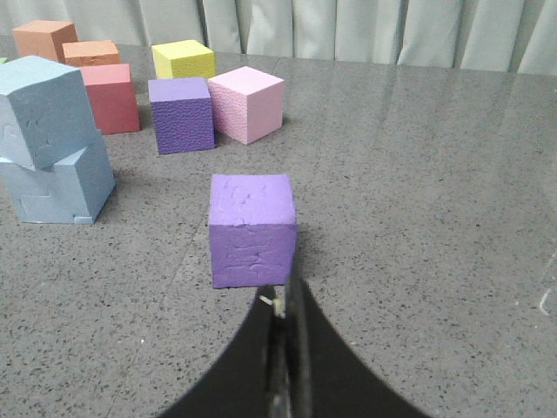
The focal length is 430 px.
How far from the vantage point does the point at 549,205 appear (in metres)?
0.40

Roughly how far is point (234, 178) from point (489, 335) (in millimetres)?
203

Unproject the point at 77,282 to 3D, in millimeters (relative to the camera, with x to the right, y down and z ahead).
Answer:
(-143, 60, 311)

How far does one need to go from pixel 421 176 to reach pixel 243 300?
23.7 centimetres

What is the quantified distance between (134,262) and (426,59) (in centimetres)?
57.8

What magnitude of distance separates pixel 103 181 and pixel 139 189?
35 millimetres

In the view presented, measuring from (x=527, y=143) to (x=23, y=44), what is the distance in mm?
682

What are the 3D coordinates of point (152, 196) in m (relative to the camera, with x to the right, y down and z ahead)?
(-0.114, -0.002, 0.397)

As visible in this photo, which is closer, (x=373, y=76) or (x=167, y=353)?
(x=167, y=353)

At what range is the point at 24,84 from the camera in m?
0.30

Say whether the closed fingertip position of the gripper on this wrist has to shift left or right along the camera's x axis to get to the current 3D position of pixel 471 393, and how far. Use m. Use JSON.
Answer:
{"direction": "right", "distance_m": 0.110}

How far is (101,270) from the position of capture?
1.052 ft

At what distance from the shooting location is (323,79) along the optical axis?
649 millimetres

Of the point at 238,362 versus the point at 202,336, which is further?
the point at 202,336

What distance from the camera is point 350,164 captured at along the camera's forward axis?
452 mm

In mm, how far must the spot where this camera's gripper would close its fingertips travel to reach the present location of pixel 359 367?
43

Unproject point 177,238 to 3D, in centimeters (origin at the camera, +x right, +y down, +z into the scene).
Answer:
(-8.0, 3.2, 35.1)

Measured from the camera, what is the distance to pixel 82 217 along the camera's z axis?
1.178ft

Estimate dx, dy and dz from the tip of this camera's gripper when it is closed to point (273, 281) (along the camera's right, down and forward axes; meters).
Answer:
(-0.004, 0.028, 0.193)

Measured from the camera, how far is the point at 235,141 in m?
0.49

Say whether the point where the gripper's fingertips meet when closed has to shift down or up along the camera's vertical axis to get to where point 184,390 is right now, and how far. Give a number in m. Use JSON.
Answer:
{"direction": "down", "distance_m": 0.077}

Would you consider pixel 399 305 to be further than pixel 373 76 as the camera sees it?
No

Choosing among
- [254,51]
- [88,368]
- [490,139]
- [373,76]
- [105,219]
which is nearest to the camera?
[88,368]

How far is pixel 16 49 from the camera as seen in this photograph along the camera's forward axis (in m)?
0.73

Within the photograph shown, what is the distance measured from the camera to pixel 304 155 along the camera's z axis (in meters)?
0.46

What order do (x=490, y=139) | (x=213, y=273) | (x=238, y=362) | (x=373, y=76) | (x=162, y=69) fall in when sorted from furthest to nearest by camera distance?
(x=373, y=76) → (x=162, y=69) → (x=490, y=139) → (x=213, y=273) → (x=238, y=362)

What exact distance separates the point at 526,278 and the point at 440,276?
0.208 ft
